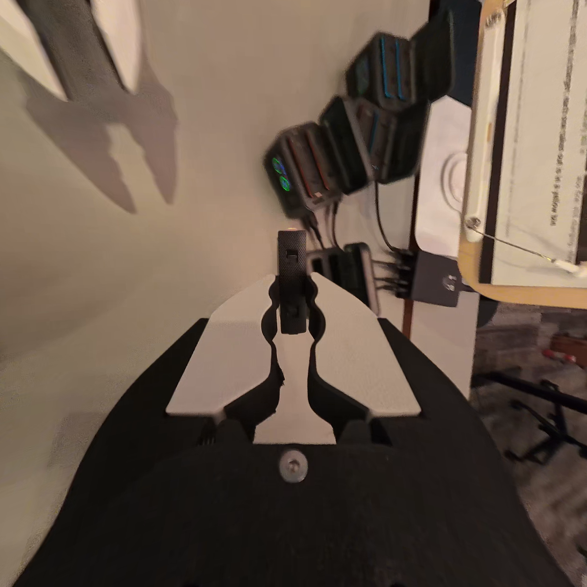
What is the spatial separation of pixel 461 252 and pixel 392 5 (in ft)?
1.08

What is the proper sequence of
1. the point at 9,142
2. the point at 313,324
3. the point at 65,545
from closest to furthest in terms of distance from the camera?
1. the point at 65,545
2. the point at 313,324
3. the point at 9,142

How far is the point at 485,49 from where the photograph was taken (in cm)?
23.5

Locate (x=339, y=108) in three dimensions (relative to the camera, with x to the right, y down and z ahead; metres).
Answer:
(0.039, -0.155, 0.206)

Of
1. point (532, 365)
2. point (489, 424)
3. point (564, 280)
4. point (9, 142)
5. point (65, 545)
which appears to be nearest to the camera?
point (65, 545)

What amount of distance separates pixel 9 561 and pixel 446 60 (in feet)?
1.97

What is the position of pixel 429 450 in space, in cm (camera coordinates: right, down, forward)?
(3.1, 3.5, 5.6)

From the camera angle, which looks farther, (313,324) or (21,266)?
(21,266)

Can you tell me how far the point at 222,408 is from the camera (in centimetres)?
6.4

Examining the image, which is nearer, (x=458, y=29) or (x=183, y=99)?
(x=183, y=99)

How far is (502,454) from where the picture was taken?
1.82m

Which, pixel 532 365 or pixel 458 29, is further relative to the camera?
pixel 532 365

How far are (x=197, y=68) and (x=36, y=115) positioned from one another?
13.9cm

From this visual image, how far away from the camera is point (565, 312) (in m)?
1.99

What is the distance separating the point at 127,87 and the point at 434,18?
0.30m

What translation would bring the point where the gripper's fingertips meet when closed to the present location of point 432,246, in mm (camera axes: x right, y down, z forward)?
(209, -62, 227)

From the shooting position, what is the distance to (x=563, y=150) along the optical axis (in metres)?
0.21

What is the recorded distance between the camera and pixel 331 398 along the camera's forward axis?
0.07 m

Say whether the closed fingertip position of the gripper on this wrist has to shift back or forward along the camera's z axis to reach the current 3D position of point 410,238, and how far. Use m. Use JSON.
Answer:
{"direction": "forward", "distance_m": 0.220}

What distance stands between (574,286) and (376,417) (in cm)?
27.2

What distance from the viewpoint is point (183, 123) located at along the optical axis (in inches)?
9.16

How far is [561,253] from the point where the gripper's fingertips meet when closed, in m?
0.25

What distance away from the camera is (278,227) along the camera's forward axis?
0.909ft

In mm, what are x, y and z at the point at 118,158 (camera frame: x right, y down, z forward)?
(-153, -118, 215)

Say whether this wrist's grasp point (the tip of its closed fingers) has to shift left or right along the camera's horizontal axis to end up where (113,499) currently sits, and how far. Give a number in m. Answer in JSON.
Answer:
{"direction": "left", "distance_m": 0.035}

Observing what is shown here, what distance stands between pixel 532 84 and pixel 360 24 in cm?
20.5

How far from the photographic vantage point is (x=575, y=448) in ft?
7.66
